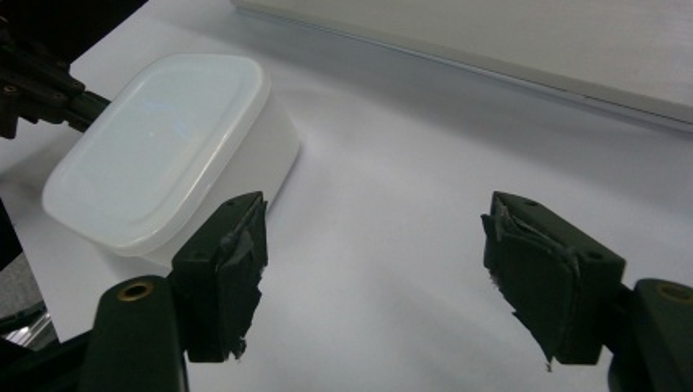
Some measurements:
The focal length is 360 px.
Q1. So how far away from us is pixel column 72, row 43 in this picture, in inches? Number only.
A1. 18.4

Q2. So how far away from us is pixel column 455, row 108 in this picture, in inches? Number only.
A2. 8.7

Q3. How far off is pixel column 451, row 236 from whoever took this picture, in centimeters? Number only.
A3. 18.2

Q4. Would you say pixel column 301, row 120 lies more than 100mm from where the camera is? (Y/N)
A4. Y

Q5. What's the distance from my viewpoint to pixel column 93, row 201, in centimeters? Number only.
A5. 18.4

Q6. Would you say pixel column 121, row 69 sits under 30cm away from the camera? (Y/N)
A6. N

